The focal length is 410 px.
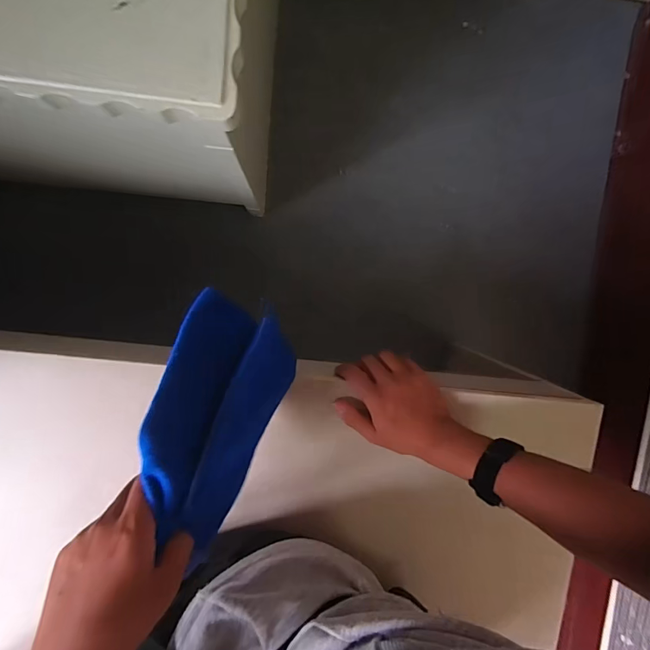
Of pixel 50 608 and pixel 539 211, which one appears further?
pixel 539 211

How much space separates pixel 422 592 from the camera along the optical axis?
0.53 metres

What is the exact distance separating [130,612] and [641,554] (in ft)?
1.18

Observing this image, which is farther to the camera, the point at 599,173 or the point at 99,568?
the point at 599,173

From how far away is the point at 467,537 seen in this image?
54.5cm

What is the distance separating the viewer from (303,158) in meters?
0.91

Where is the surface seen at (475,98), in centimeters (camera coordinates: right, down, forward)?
(33.7, -50.7, 91.9)

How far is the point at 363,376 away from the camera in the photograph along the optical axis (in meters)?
0.47

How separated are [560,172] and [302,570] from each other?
3.209 ft

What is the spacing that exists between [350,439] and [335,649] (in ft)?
0.98

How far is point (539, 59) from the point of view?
896 mm

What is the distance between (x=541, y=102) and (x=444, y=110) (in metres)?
0.22

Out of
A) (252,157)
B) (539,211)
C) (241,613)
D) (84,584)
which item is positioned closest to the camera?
(84,584)

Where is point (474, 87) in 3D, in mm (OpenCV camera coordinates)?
(332, -530, 913)

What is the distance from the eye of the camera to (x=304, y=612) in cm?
33.8

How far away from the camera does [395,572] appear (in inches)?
21.01

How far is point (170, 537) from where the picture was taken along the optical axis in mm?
309

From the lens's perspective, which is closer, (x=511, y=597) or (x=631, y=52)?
(x=511, y=597)

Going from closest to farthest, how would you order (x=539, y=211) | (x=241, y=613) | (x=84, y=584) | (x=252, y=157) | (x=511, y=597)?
(x=84, y=584)
(x=241, y=613)
(x=511, y=597)
(x=252, y=157)
(x=539, y=211)

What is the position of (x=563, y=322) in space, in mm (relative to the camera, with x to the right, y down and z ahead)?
(568, -7, 975)

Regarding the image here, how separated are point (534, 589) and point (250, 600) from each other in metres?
0.39

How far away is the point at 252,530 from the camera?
48.7 centimetres

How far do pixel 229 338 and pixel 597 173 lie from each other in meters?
0.96
